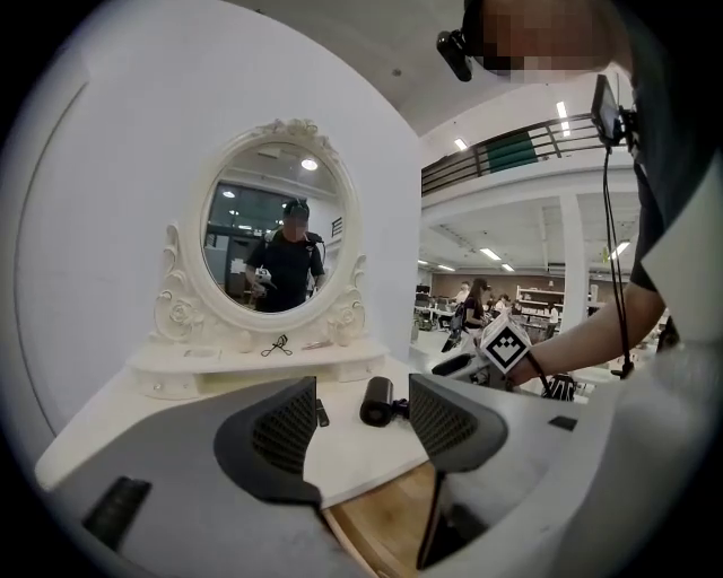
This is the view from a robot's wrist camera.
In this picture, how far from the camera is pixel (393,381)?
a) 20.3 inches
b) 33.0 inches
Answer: a
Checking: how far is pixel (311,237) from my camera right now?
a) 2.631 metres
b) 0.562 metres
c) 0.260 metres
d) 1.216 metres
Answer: b
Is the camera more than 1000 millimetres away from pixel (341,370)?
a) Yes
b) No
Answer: b
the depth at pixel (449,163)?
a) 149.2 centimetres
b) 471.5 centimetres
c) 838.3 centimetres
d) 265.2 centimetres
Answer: d
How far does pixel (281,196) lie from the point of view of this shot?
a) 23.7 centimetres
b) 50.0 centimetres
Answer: b
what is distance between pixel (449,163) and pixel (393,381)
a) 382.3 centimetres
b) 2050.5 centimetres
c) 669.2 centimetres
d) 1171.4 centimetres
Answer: a
